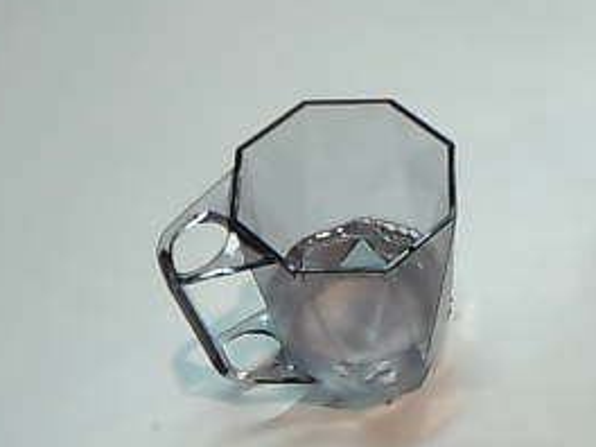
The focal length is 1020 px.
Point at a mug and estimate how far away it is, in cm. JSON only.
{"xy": [335, 206], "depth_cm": 41.2}
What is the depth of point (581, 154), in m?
0.489
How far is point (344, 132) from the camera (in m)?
0.377
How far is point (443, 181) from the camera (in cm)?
36.0
